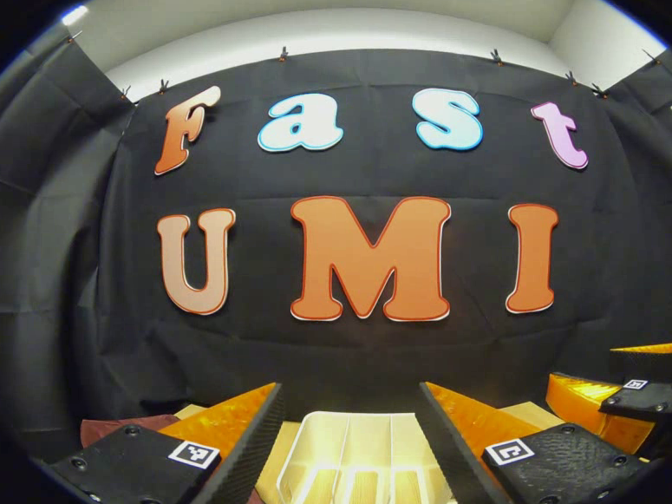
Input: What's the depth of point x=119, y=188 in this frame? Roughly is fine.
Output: 78 cm
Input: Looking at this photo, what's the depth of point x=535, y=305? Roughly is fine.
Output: 59 cm
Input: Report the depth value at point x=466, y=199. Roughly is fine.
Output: 63 cm
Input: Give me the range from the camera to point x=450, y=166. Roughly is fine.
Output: 65 cm
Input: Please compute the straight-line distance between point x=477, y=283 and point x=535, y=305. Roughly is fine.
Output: 20 cm
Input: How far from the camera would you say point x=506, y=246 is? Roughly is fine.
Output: 61 cm
